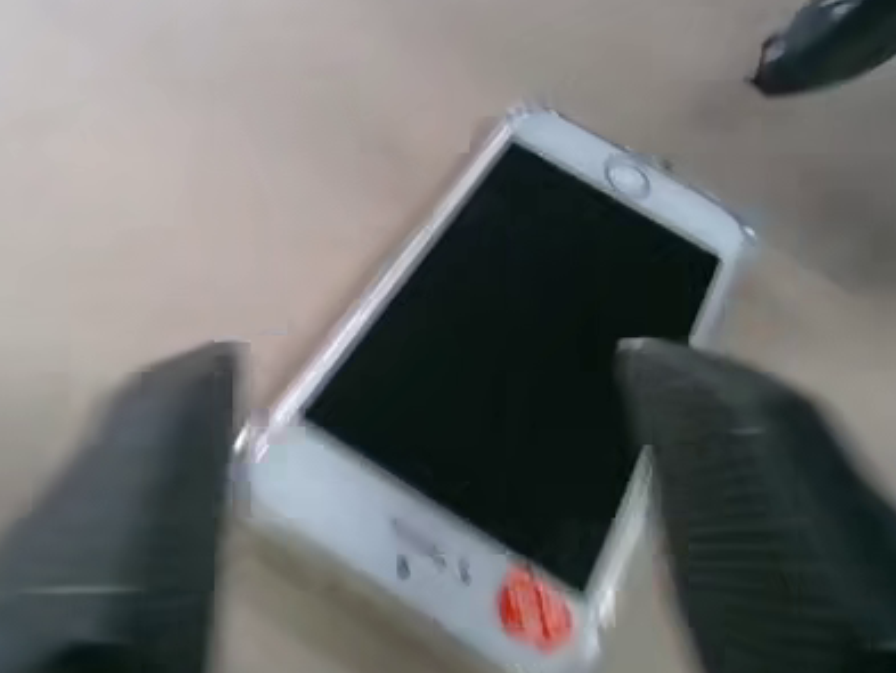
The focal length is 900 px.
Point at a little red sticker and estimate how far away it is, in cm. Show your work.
Position in the image: (534, 614)
Edge pixels: (503, 591), (566, 637)
Size in the image = √((566 − 503)² + (637 − 591)²) = 78 px
Actual size ≈ 1.0 cm
Distance from the camera = focal length × actual size ÷ size in the image = 900 × 1.0 ÷ 78 = 11.5 cm
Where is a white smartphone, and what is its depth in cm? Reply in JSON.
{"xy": [448, 455], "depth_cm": 13.6}
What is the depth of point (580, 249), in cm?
16.9
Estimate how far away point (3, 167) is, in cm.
14.7
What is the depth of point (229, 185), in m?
0.16
